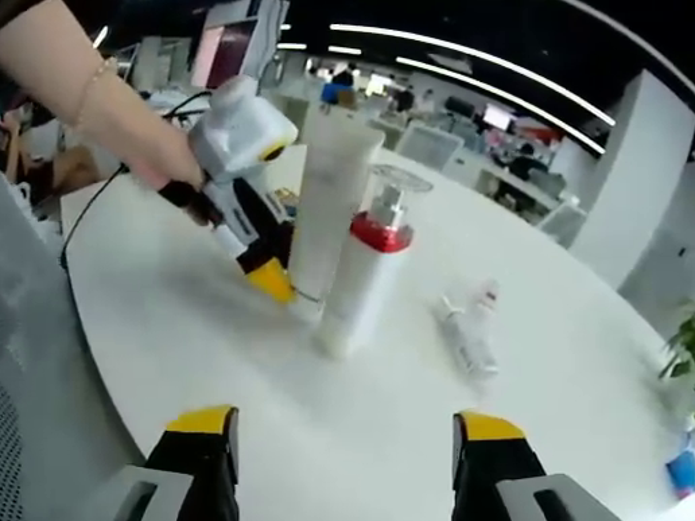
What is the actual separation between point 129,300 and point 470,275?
483 millimetres

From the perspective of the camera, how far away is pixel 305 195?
219 mm

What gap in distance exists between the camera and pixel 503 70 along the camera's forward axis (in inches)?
145.46

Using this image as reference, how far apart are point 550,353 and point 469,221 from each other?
42.1 centimetres

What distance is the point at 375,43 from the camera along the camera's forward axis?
166.49 inches

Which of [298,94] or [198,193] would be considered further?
[298,94]

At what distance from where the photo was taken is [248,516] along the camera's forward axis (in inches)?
4.64

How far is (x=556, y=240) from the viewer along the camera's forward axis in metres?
1.711

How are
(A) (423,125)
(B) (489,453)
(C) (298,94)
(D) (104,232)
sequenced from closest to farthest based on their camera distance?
(B) (489,453), (D) (104,232), (A) (423,125), (C) (298,94)

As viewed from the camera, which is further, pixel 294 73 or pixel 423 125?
pixel 294 73

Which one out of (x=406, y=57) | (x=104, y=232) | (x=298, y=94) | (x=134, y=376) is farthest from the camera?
(x=406, y=57)

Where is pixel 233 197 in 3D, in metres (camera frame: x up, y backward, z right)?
(0.057, -0.232, -0.099)

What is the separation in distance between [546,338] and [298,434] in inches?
15.58

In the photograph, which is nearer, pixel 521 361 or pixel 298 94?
pixel 521 361

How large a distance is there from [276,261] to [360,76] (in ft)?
18.299

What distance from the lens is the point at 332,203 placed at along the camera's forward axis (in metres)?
0.209

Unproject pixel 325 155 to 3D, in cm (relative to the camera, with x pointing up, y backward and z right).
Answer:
(7.7, -19.8, -1.6)

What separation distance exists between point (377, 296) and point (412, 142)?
1.773 m

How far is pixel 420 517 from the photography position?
138 mm

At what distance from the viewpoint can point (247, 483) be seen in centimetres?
13.7

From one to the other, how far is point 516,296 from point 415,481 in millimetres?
381

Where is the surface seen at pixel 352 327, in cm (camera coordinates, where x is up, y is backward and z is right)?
(-5.4, -22.3, 0.4)

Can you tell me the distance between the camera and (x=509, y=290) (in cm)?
44.7
